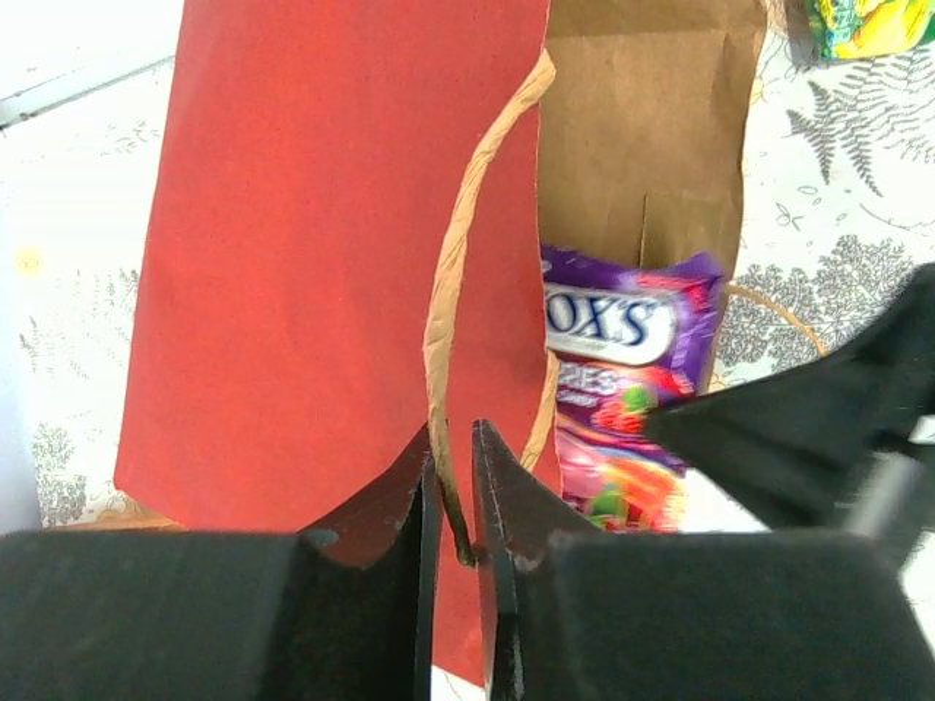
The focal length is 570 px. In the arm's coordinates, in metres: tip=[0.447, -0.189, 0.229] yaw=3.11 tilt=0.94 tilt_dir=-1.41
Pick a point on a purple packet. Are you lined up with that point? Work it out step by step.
Purple packet: pixel (631, 332)
Where the gripper would land if it went straight down: (552, 400)
Error right in the picture ≈ 0.047 m
Error up in the picture ≈ 0.034 m
Picture right, in the arm's axes = (cos(yaw), sin(yaw)) = (cos(3.11), sin(3.11)) = (-1.000, 0.032)
Picture up, in the arm's axes = (-sin(yaw), cos(yaw)) = (-0.032, -1.000)
Move = error right × picture right + error up × picture up = 0.047 × (-1.000, 0.032) + 0.034 × (-0.032, -1.000) = (-0.048, -0.032) m
Goal = tip + move = (0.447, -0.189) + (-0.048, -0.032) = (0.399, -0.221) m
Length of the move = √((-0.048)² + (-0.032)²) = 0.058 m
Lined up (within 0.02 m)? 0.058 ≥ 0.02, so no
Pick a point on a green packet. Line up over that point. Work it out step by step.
Green packet: pixel (849, 28)
Where the gripper would land if it went straight down: (552, 400)
Error right in the picture ≈ 0.163 m
Error up in the picture ≈ 0.200 m
Picture right, in the arm's axes = (cos(yaw), sin(yaw)) = (cos(3.11), sin(3.11)) = (-1.000, 0.032)
Picture up, in the arm's axes = (-sin(yaw), cos(yaw)) = (-0.032, -1.000)
Move = error right × picture right + error up × picture up = 0.163 × (-1.000, 0.032) + 0.200 × (-0.032, -1.000) = (-0.169, -0.195) m
Goal = tip + move = (0.447, -0.189) + (-0.169, -0.195) = (0.278, -0.384) m
Length of the move = √((-0.169)² + (-0.195)²) = 0.258 m
Already lined up (within 0.02 m)? 0.258 ≥ 0.02, so no
